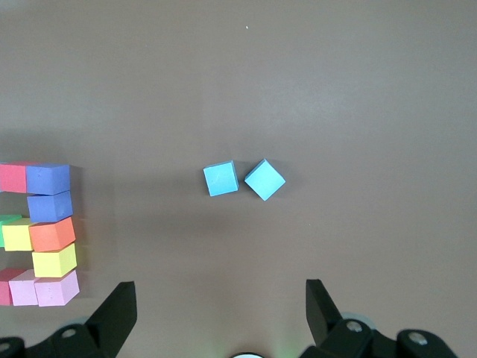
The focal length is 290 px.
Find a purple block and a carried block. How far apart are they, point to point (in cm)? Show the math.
Purple block: pixel (22, 285), depth ≈ 65.7 cm
Carried block: pixel (47, 208), depth ≈ 62.9 cm
Offset in the image plane ≈ 19.4 cm
Depth offset = 65.7 − 62.9 = 2.8 cm
Straight-line distance = √(offset in the image plane² + depth offset²) = √(19.4² + 2.8²) = 19.6 cm
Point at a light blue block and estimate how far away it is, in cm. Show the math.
Location: (264, 179)
Edge pixels: (254, 169), (276, 191)
Apparent span = √((276 − 254)² + (191 − 169)²) = 31 px
True span ≈ 6.5 cm
Depth = focal length × true span / apparent span = 290 × 6.5 / 31 = 60.8 cm
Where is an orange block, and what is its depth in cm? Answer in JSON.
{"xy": [54, 236], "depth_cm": 64.0}
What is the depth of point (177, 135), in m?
0.646
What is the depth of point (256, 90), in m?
0.619
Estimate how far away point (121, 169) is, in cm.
66.7
